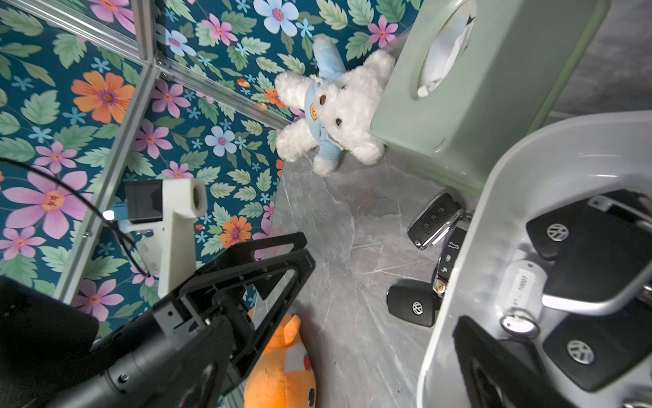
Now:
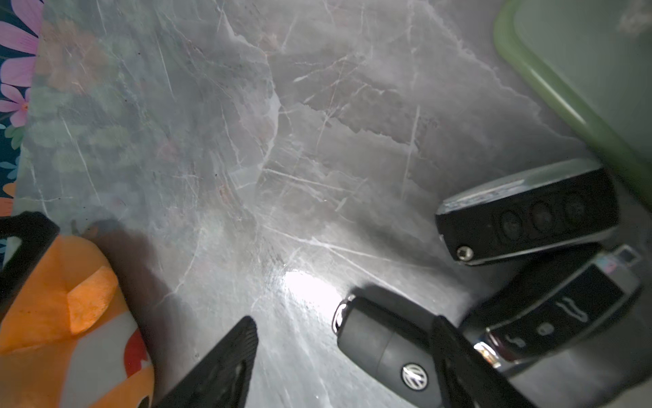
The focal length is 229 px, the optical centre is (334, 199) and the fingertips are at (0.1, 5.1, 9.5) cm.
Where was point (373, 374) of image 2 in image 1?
[402, 317]
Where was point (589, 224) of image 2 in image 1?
[449, 212]
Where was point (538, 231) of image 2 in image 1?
[434, 223]
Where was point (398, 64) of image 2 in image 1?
[388, 187]
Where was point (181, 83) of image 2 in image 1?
[320, 227]
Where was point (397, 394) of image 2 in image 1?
[414, 323]
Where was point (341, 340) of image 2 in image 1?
[389, 308]
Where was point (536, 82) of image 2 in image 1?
[429, 174]
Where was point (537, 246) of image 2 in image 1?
[437, 228]
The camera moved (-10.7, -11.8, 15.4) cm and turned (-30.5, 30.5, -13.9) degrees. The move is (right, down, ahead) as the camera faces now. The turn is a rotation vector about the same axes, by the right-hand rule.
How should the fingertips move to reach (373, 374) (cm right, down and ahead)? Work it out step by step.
Same point in image 1: (402, 317)
Lens distortion: small
Corrected for the turn = (402, 317) rotated by (30.5, -30.5, 13.9) degrees = (262, 182)
Shift in y = 182 - 374 = -192 px
Pixels from centre = 182 - 199 = -17 px
Depth = (focal length · move down - pixels from centre · move ahead) / shift = (229 · (-11.8) - (-17) · 15.4) / (-192) = (-2702.2 - (-261.8)) / (-192) = -2440.4 / (-192) = 12.7 cm
Right of the camera ≈ 2.1 cm
Down from the camera ≈ 9.1 cm
Offset = (right, down, depth) - fingertips = (2.1, 9.1, 12.7) - (0.1, 5.1, 9.5) = (2.0, 4.0, 3.2) cm
If I closed now, would that point be between the fingertips? no
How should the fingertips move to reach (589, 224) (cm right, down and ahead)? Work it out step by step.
Same point in image 1: (449, 212)
Lens distortion: small
Corrected for the turn = (449, 212) rotated by (30.5, -30.5, 13.9) degrees = (330, 98)
Shift in x = 330 - 589 = -259 px
Pixels from centre = 330 - 334 = -4 px
Depth = (focal length · move right - pixels from centre · move ahead) / shift = (229 · (-10.7) - (-4) · 15.4) / (-259) = (-2450.3 - (-61.6)) / (-259) = -2388.7 / (-259) = 9.2 cm
Right of the camera = (x - centre x) · depth / focal length = (589 - 334) · 9.2 / 229 = 10.2 cm
Down from the camera = (y - centre y) · depth / focal length = (224 - 199) · 9.2 / 229 = 1.0 cm
Offset = (right, down, depth) - fingertips = (10.2, 1.0, 9.2) - (0.1, 5.1, 9.5) = (10.1, -4.1, -0.3) cm
If I closed now, would that point be between the fingertips? no
